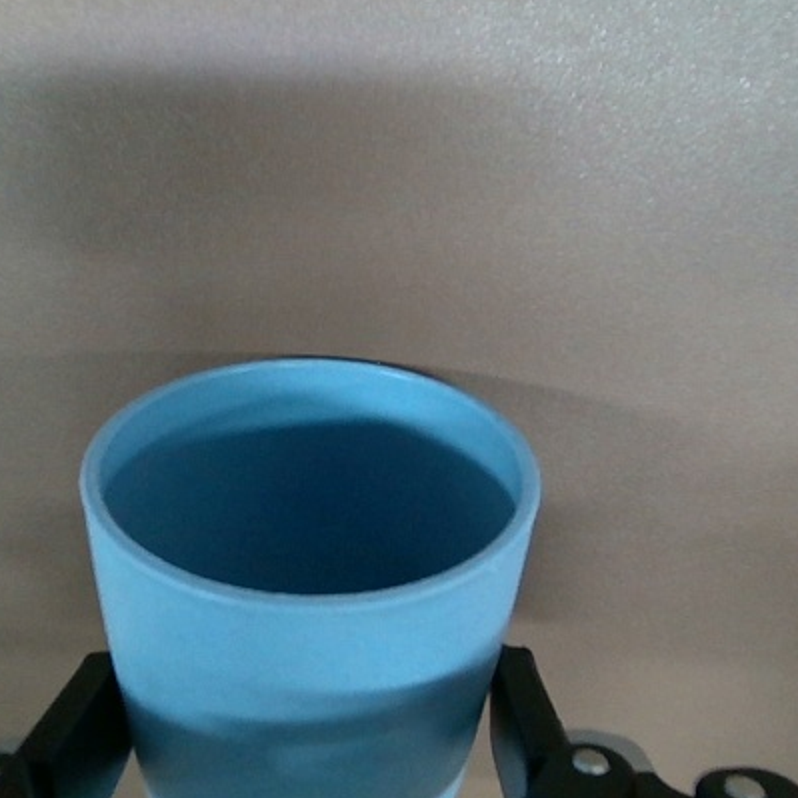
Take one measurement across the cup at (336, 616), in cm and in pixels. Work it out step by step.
True size ≈ 6.7 cm
Edge pixels: (103, 616), (509, 616)
Apparent size = 509 − 103 = 406 px
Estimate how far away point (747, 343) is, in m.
0.159
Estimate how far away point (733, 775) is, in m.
0.105
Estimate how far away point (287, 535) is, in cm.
17.6
